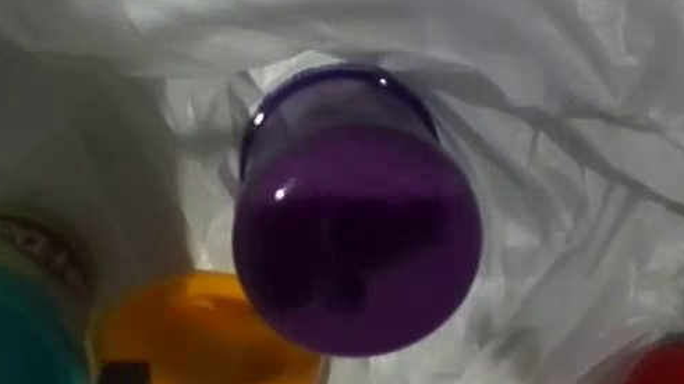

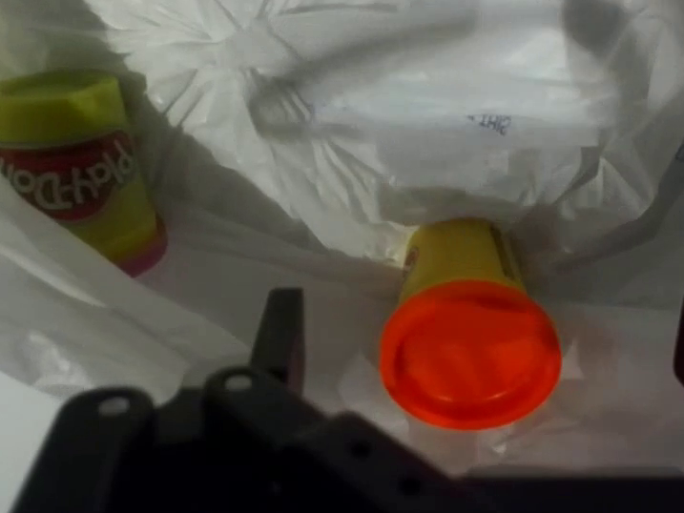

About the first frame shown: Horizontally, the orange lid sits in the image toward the left.
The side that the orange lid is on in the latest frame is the right.
